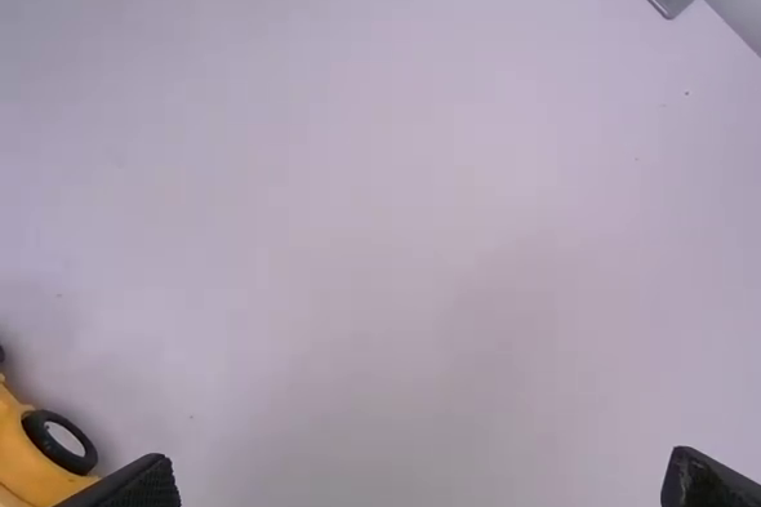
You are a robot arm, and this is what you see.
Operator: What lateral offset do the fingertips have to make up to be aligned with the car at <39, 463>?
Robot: 0.114 meters to the left.
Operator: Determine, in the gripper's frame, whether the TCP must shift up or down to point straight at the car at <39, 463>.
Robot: Down.
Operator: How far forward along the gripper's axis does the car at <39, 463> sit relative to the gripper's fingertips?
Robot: 0.043 meters.
